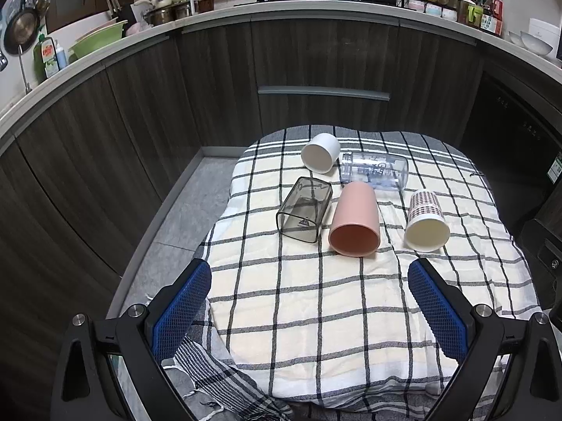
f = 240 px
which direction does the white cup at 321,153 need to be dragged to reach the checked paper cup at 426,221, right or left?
right
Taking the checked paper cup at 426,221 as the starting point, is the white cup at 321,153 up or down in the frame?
up
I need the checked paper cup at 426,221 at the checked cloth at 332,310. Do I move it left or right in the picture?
left
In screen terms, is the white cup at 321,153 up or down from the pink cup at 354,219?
up
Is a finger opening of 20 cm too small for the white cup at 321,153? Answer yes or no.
No.
